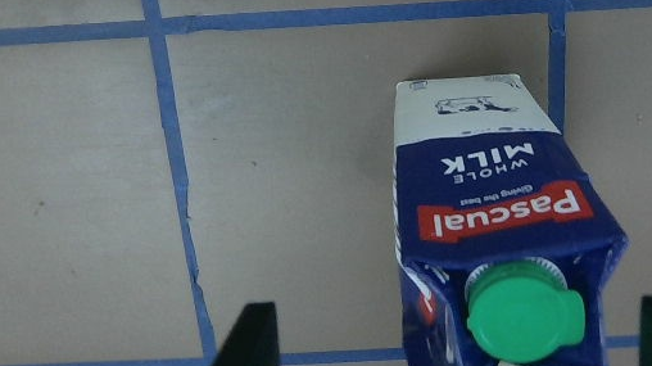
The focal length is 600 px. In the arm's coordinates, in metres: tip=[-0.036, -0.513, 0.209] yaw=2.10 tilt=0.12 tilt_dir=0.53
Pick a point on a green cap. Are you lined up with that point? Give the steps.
Green cap: at (524, 311)
Where the gripper would land: (447, 255)
Error right in the image ≈ 0.022 m
Error up in the image ≈ -0.013 m
Image right, in the arm's axes = (cos(yaw), sin(yaw)) = (cos(2.10), sin(2.10)) = (-0.505, 0.863)
Image up, in the arm's axes = (-sin(yaw), cos(yaw)) = (-0.863, -0.505)
Move = error right × image right + error up × image up = 0.022 × (-0.505, 0.863) + (-0.013) × (-0.863, -0.505) = (0.000, 0.026) m
New position = tip + move = (-0.036, -0.513) + (0.000, 0.026) = (-0.036, -0.487) m
Distance to move = √(0.000² + 0.026²) = 0.026 m
Lined up (within 0.02 m)? 0.026 ≥ 0.02, so no
